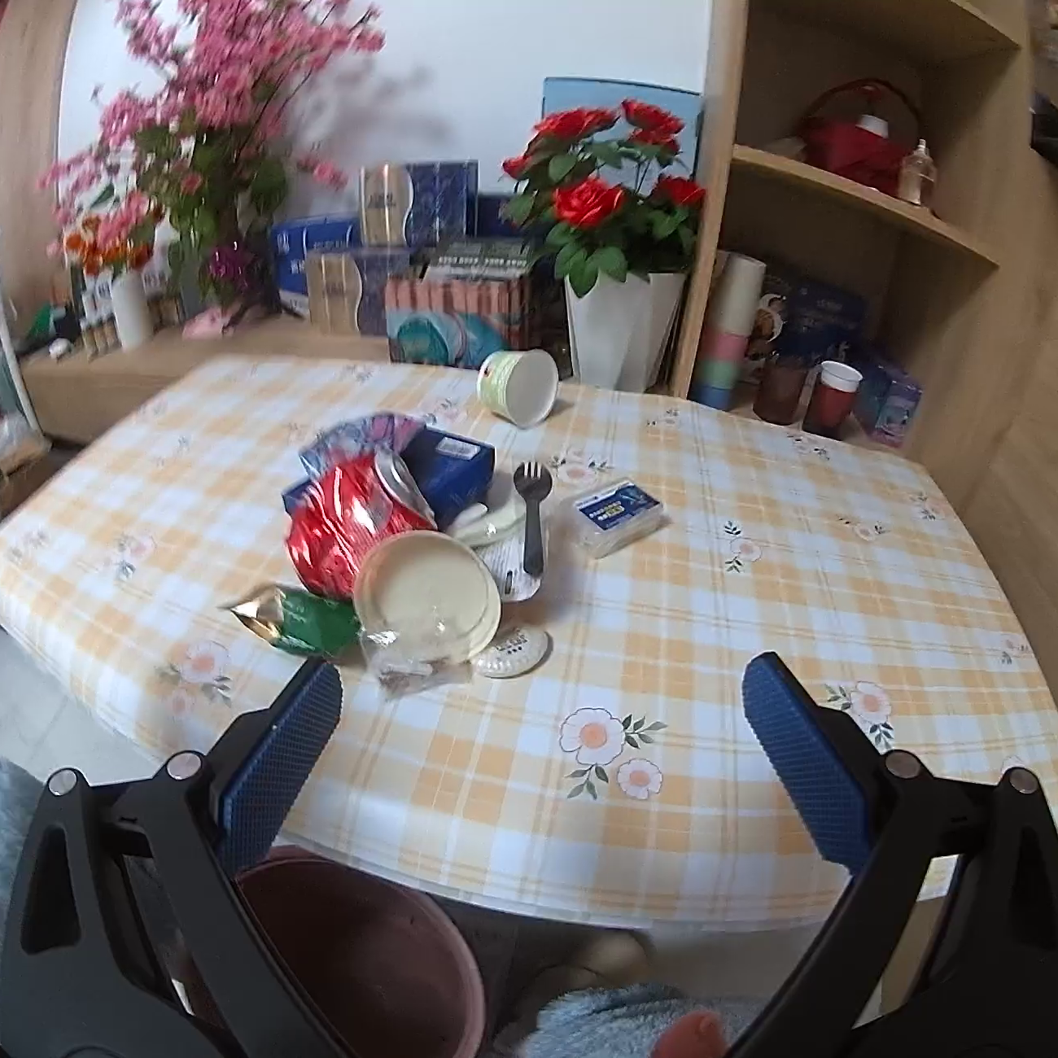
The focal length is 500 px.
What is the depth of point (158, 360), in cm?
81.8
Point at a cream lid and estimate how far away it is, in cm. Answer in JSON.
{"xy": [426, 599], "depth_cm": 31.1}
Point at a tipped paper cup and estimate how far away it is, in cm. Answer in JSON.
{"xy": [521, 389], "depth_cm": 52.6}
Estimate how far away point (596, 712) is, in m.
0.293
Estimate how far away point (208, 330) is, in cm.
90.8
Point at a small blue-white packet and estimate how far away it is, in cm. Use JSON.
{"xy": [613, 513], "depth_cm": 40.4}
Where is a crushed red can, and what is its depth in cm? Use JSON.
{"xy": [348, 522], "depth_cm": 31.4}
